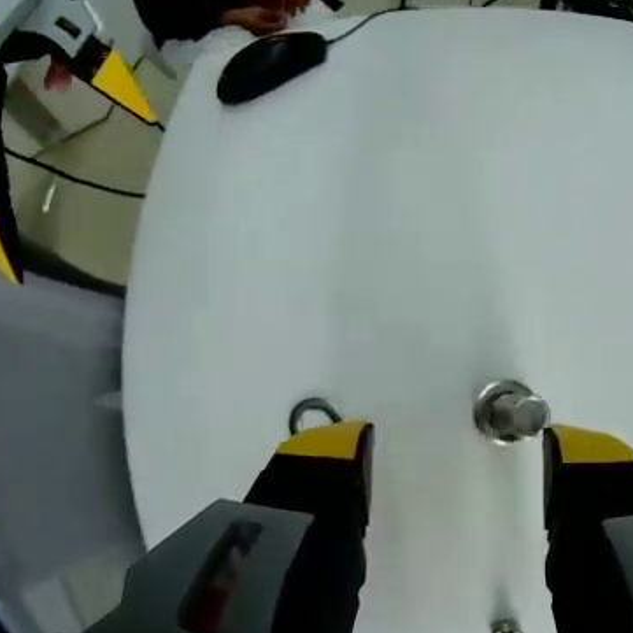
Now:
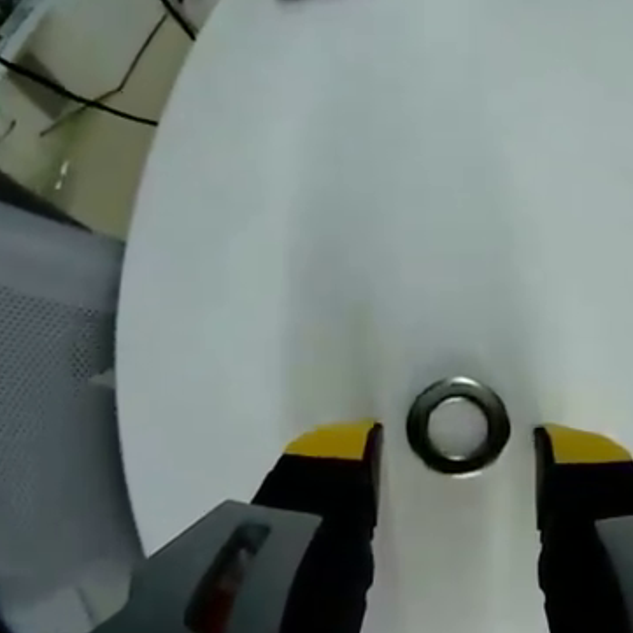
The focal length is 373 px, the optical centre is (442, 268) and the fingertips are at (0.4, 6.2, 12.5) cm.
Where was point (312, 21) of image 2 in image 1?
[254, 122]
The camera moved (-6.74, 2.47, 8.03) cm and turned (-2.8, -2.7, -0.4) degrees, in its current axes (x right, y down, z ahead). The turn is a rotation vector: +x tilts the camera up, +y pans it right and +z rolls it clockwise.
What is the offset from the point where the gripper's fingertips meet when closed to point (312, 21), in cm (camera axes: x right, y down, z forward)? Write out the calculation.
In image 1: (254, 122)
Lens distortion: too large to triangulate
Depth ≈ 18.7 cm
Right of the camera ≈ -8.2 cm
Down from the camera ≈ -15.5 cm
Offset = (right, down, depth) - fingertips = (-8.2, -15.5, 18.7) - (0.4, 6.2, 12.5) = (-8.6, -21.7, 6.2) cm
Between the fingers? no
